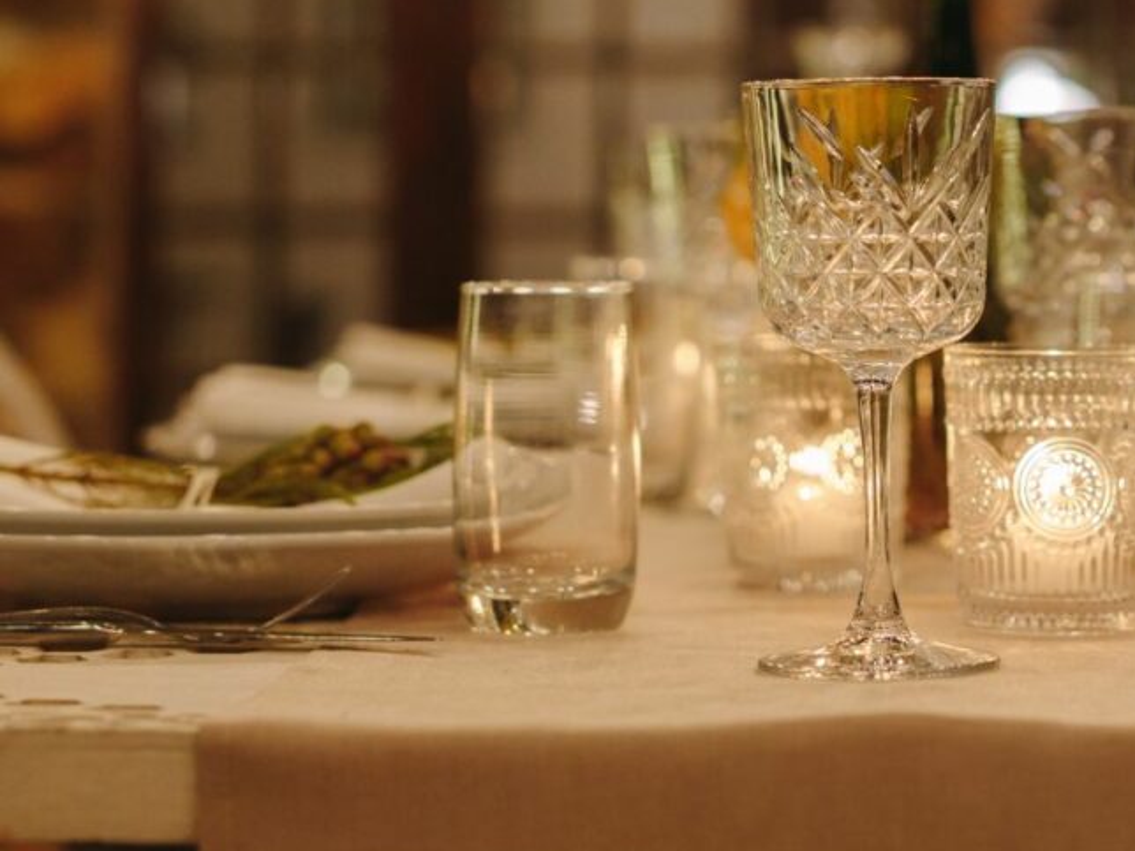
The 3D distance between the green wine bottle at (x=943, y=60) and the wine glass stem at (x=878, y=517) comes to 16 inches.
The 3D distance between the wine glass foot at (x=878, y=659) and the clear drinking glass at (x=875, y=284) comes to 5 inches.
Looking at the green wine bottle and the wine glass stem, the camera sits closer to the wine glass stem.
